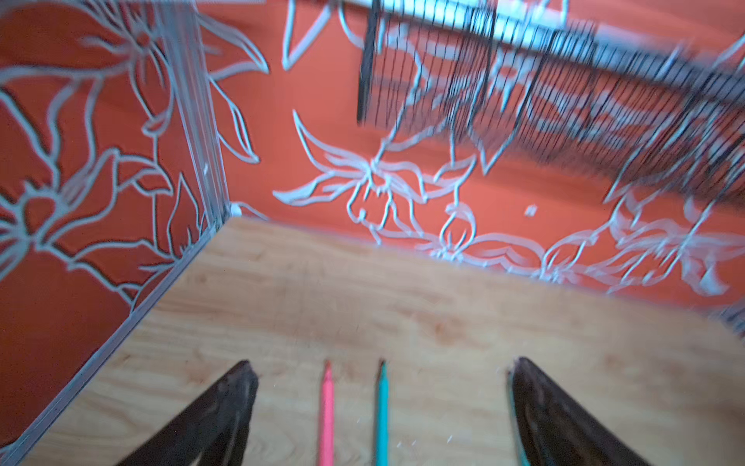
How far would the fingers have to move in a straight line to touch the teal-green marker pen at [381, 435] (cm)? About 26.8 centimeters.
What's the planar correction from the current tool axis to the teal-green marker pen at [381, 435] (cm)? Right 0.5 centimeters and down 24.7 centimeters.
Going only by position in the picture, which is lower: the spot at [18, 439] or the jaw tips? The spot at [18, 439].
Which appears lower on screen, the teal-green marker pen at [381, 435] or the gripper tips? The teal-green marker pen at [381, 435].
